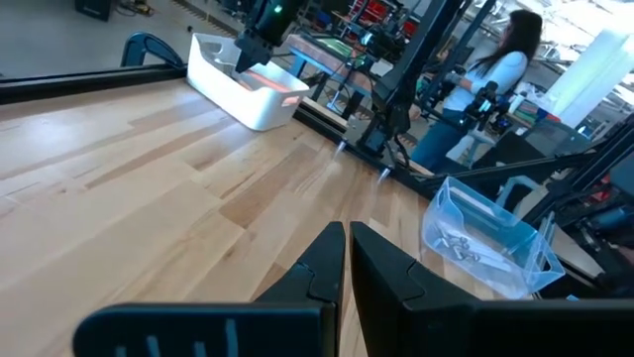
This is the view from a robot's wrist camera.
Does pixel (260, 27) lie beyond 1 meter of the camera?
No.

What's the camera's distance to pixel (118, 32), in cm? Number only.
288.6

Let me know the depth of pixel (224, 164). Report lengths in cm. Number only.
43.3

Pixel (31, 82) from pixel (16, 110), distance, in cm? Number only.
3.9

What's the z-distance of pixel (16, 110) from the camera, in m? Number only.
0.332

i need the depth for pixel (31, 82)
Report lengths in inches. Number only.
13.8

